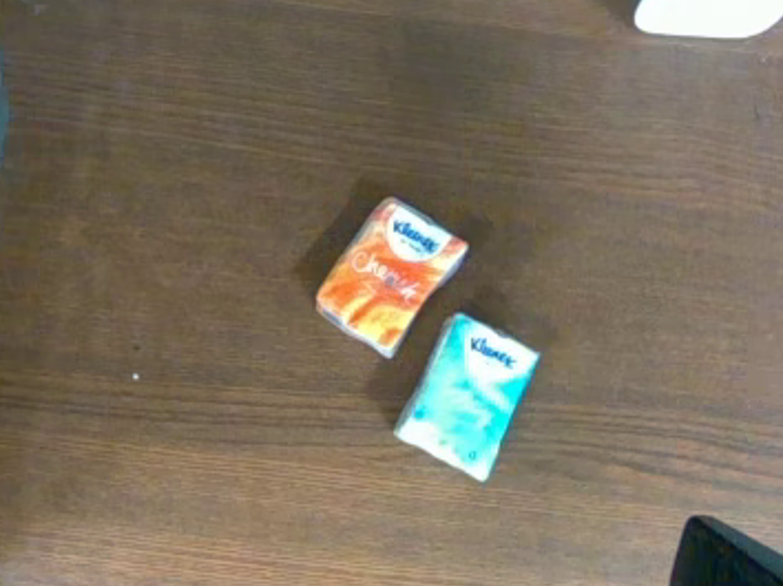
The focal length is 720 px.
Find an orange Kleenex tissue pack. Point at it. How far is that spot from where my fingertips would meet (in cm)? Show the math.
Where the fingertips would meet: pixel (317, 563), depth ≈ 9.5 cm
Orange Kleenex tissue pack: pixel (403, 253), depth ≈ 40.0 cm
Ahead = object depth − fingertip depth = 40.0 − 9.5 = 30.5 cm
Right of the fingertips ≈ 4.5 cm
Down from the fingertips ≈ -6.5 cm
Distance = √(ahead² + right² + down²) = √(30.5² + 4.5² + (-6.5)²) = 31.5 cm
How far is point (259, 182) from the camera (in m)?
0.43
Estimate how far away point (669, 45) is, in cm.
45.9
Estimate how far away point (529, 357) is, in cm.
38.7
